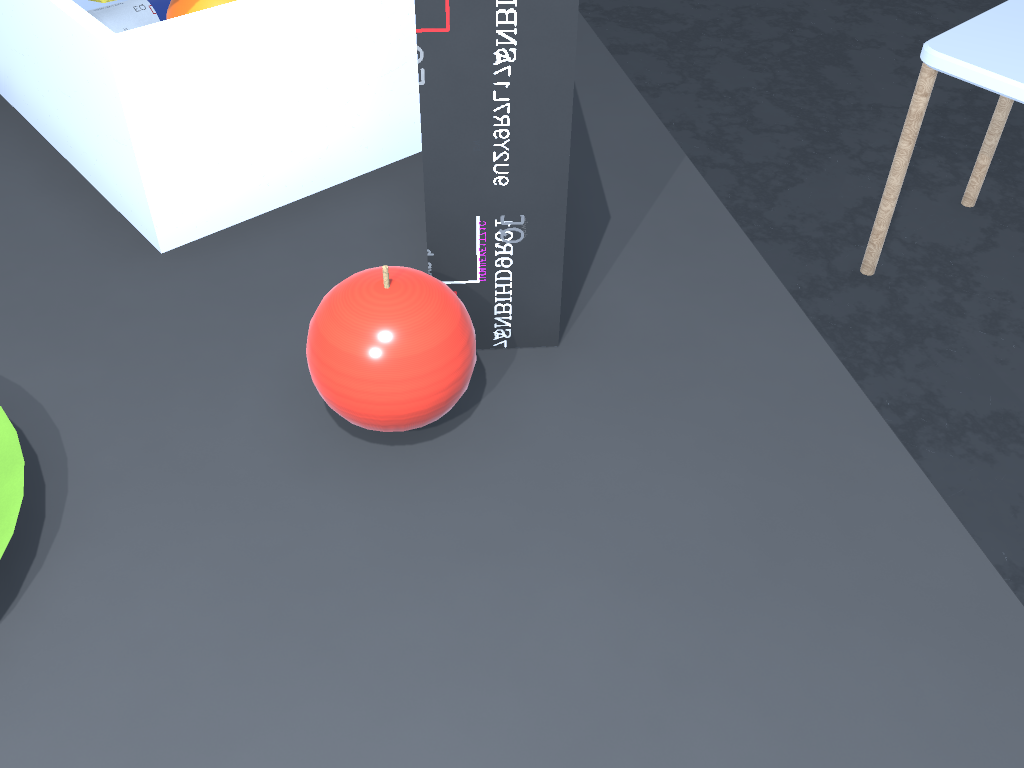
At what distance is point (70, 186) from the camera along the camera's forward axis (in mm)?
610

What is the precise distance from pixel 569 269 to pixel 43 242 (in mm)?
295

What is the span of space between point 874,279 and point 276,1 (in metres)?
1.68

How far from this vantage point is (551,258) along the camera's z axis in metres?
0.47

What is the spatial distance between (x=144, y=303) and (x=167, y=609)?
19.8 centimetres

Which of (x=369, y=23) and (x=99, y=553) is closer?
(x=99, y=553)

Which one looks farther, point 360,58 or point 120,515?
point 360,58

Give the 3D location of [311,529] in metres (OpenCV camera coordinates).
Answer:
(-0.083, 0.060, 0.418)

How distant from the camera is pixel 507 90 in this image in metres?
0.41

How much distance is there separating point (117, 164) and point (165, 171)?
0.04 metres

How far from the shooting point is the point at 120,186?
0.56 m

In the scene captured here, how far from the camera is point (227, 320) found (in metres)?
0.52

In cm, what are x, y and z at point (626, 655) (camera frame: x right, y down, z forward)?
(4.3, 10.1, 37.6)

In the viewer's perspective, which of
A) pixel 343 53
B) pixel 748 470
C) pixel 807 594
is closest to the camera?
pixel 807 594

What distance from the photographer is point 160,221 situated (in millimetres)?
549

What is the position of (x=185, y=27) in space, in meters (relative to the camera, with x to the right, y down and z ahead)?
(-0.162, -0.176, 0.500)

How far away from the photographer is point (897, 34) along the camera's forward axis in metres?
2.83

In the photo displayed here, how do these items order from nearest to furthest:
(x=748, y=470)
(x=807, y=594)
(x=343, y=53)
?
(x=807, y=594) → (x=748, y=470) → (x=343, y=53)

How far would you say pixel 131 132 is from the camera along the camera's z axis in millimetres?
511

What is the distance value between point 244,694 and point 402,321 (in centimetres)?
15.6

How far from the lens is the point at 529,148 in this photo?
0.43 metres

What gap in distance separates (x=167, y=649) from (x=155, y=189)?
0.27 m
